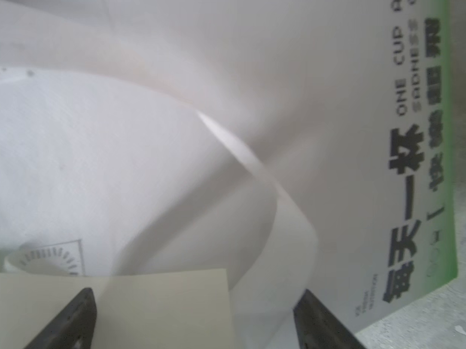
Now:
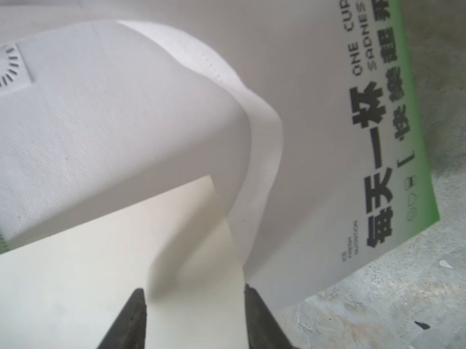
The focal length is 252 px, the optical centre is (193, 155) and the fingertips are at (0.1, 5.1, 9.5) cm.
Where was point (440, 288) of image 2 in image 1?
out of view
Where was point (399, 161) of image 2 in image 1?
[429, 214]
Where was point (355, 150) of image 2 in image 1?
[386, 196]
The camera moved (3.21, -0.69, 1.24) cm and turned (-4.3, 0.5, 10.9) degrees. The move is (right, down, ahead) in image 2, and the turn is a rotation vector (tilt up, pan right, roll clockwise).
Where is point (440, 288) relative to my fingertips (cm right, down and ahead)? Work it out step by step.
Match in image 1: out of view, so can't triangulate
Depth ≈ 19.0 cm
Right of the camera ≈ 18.8 cm
Down from the camera ≈ 9.3 cm
Offset = (right, down, depth) - fingertips = (18.8, 9.3, 19.0) - (0.1, 5.1, 9.5) = (18.7, 4.2, 9.5) cm
Would closing now pinch that exact spot? no
